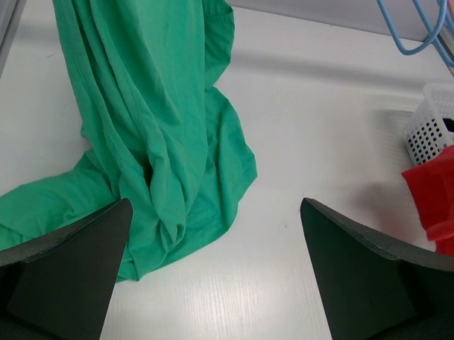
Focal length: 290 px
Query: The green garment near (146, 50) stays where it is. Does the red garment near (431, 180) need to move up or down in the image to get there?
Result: Up.
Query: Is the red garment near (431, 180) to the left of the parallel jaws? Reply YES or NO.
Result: NO.
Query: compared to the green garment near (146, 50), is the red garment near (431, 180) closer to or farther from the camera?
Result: Farther.
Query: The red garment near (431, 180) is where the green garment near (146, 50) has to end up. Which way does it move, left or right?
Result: Right.
